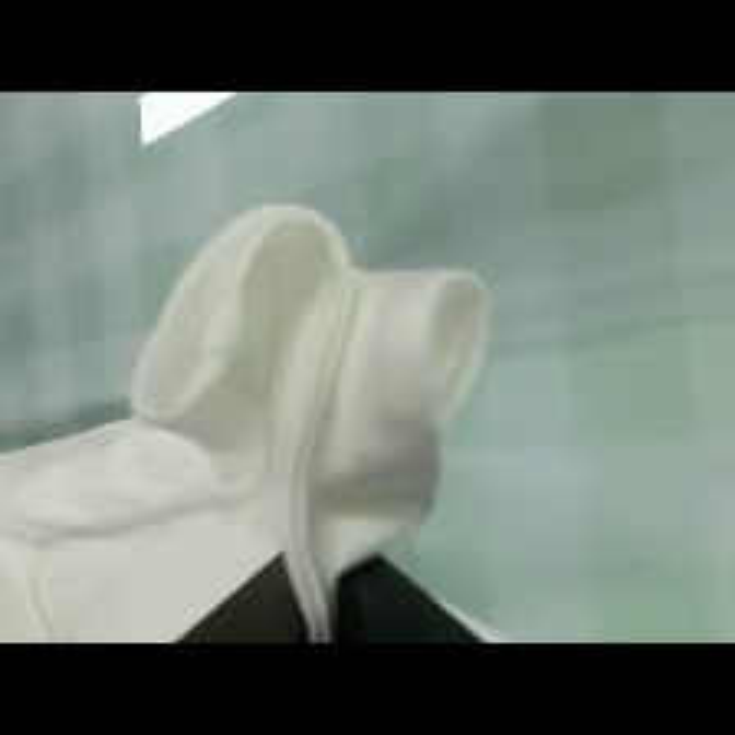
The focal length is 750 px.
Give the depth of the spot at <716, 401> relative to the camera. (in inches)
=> roughly 8.9 inches
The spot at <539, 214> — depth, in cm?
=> roughly 25.5 centimeters
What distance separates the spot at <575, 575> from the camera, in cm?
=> roughly 26.2 centimeters
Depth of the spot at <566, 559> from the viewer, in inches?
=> roughly 10.4 inches
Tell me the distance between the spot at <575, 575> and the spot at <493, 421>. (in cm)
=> roughly 6.1 centimeters
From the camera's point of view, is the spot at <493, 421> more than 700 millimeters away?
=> no
